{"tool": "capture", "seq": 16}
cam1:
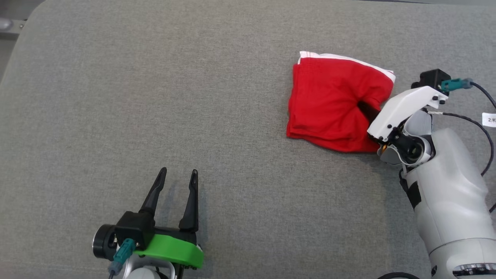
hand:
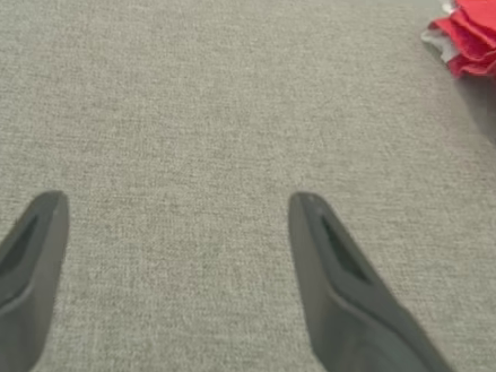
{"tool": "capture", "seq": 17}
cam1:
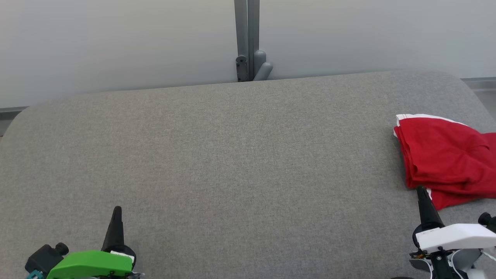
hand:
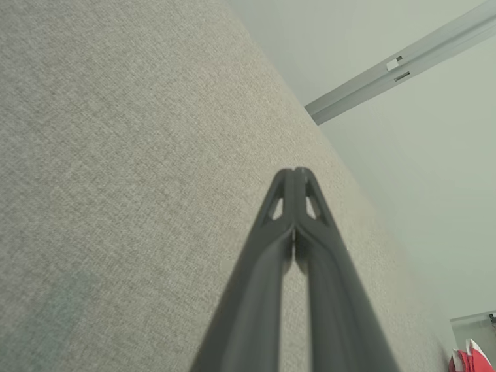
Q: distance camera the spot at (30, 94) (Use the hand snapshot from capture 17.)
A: 15.8 centimeters.
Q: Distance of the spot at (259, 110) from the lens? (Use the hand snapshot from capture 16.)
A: 24.5 centimeters.
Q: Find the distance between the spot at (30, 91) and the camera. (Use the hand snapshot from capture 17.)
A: 15.8 centimeters.
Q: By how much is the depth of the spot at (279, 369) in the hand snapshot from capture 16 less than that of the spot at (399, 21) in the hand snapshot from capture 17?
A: 42.1 centimeters.
